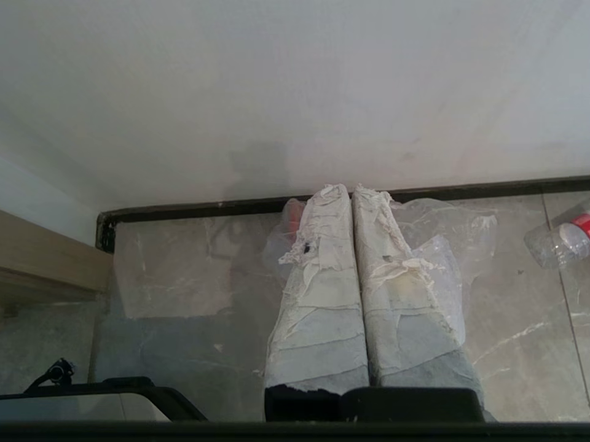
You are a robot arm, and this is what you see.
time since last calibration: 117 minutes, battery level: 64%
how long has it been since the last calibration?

it's been 117 minutes since the last calibration.

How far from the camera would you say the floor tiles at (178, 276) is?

722 mm

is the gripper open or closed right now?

it looks closed, with the two wrapped fingers right up against each other.

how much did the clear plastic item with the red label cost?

i can't tell what it cost from a photo.

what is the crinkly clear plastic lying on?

on the grey tiled floor

